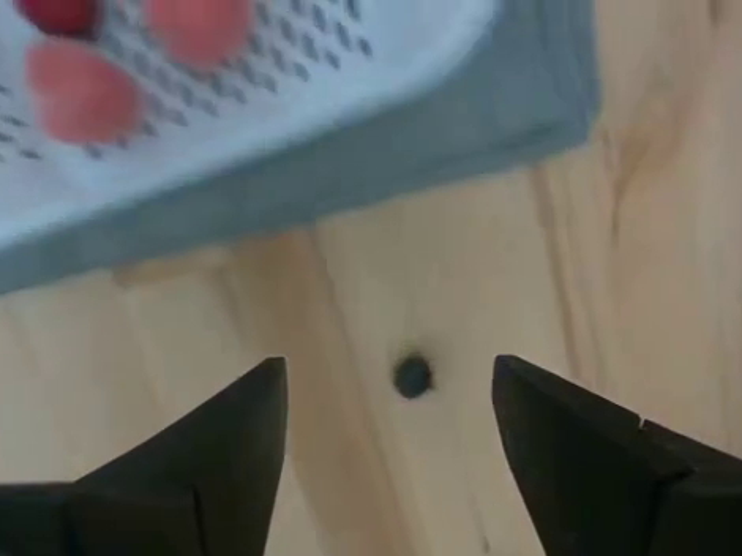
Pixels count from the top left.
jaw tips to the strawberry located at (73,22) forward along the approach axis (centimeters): 8
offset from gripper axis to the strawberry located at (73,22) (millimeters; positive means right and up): -95, 77
